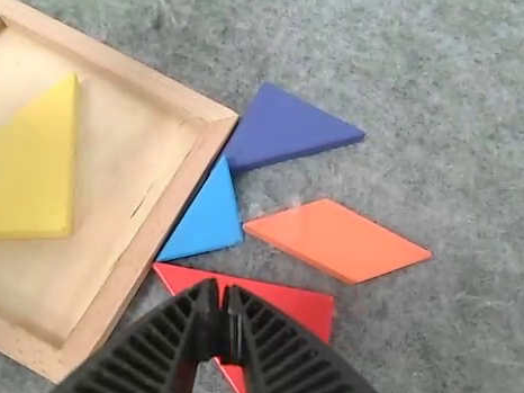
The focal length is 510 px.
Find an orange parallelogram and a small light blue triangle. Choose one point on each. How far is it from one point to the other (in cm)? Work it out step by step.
Orange parallelogram: at (337, 239), depth ≈ 19.5 cm
Small light blue triangle: at (207, 221), depth ≈ 19.2 cm
Offset in the image plane ≈ 5.0 cm
Depth offset = 19.5 - 19.2 = 0.3 cm
Straight-line distance = sqrt(offset in the image plane^2 + depth offset^2) = sqrt(5.0^2 + 0.3^2) = 5.0 cm
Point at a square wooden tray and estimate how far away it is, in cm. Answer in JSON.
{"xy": [111, 69], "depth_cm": 21.5}
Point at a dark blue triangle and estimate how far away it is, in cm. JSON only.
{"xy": [287, 125], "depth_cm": 21.1}
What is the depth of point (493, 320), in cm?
19.9
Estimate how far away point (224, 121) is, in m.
0.209
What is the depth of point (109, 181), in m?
0.201
